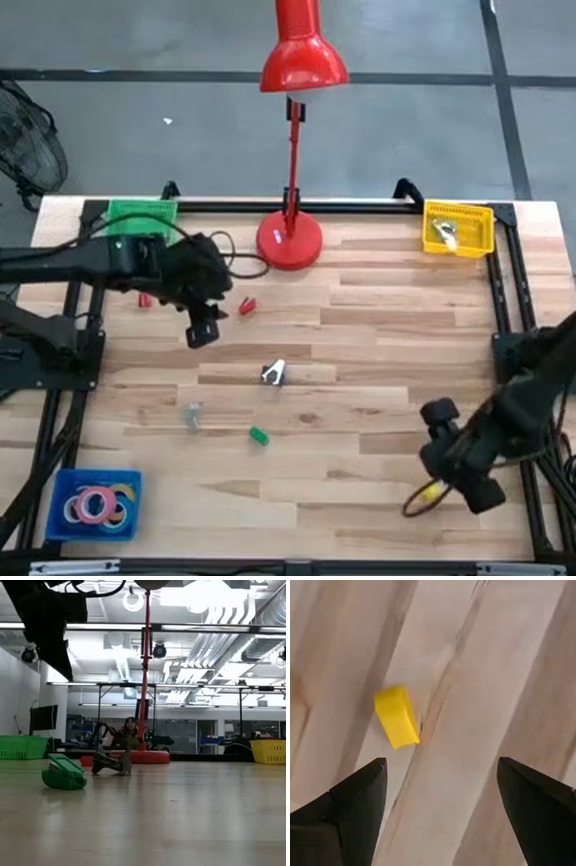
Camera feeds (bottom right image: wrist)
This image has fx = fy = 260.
1. How much should the hand move in the plane perpendicular to the gripper's axis to point right at the small yellow stapler at (396, 717)?
Left 2.6 cm / up 0.2 cm
2. If the end effector travels 13 cm straight along where it's pointed, does it stop short of the small yellow stapler at (396, 717)? Answer yes or no.
No
